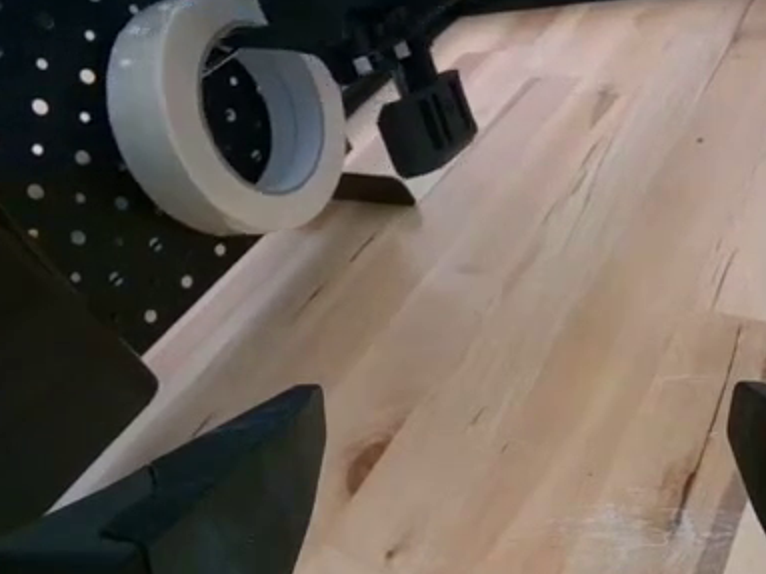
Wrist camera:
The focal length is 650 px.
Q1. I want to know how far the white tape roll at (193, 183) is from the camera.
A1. 28.0 cm

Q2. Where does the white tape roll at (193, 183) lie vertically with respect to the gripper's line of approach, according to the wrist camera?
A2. Up by 1.1 cm

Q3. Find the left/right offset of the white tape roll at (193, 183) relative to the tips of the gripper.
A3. Left by 13.3 cm

